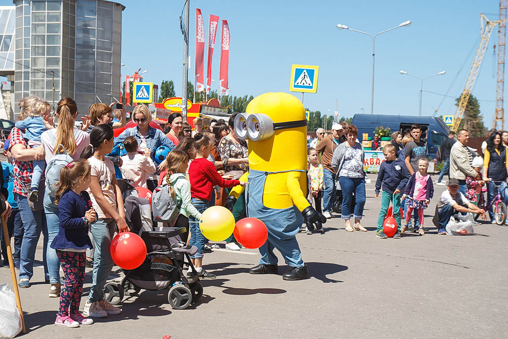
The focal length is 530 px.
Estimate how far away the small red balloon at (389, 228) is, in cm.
937.5
